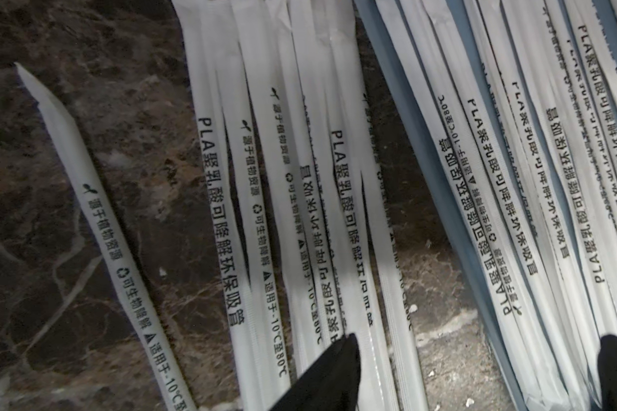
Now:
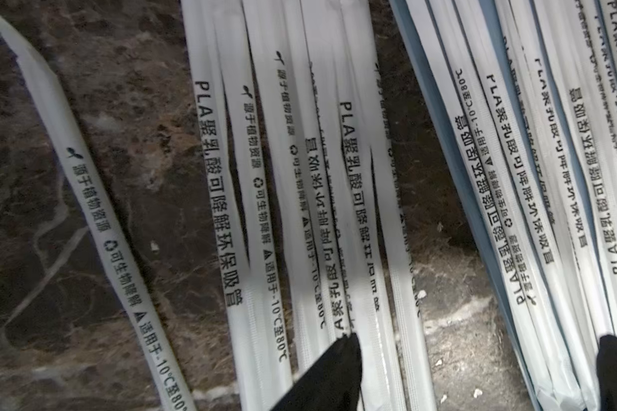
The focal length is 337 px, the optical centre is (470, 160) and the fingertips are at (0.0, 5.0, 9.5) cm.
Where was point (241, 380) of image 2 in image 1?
[244, 395]
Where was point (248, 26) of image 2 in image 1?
[245, 66]
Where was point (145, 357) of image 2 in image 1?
[154, 376]
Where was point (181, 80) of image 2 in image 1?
[186, 117]
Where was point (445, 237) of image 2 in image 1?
[434, 252]
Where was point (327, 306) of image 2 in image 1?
[323, 322]
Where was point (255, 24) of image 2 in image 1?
[252, 64]
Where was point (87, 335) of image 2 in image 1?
[101, 357]
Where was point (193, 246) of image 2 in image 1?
[198, 270]
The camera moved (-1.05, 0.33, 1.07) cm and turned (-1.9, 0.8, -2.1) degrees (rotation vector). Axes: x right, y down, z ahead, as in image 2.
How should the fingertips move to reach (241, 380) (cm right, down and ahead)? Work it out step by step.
In image 1: (244, 395)
Lens distortion: small
With the camera's turn undone = (244, 395) rotated by (1.9, -0.8, 2.1) degrees = (234, 373)
Parallax in x = 234 − 241 = -7 px, too small to triangulate
Depth ≈ 14.1 cm
Right of the camera ≈ -9.6 cm
Down from the camera ≈ 8.7 cm
Offset = (right, down, depth) − fingertips = (-9.6, 8.7, 14.1) − (0.0, 5.0, 9.5) = (-9.6, 3.7, 4.6) cm
Between the fingers? no
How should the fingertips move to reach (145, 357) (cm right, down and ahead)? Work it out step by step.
In image 1: (154, 376)
Lens distortion: small
With the camera's turn undone = (154, 376) rotated by (1.9, -0.8, 2.1) degrees = (144, 352)
Parallax in y = 352 − 357 = -5 px, too small to triangulate
Depth ≈ 14.0 cm
Right of the camera ≈ -13.6 cm
Down from the camera ≈ 7.7 cm
Offset = (right, down, depth) − fingertips = (-13.6, 7.7, 14.0) − (0.0, 5.0, 9.5) = (-13.6, 2.7, 4.5) cm
Between the fingers? no
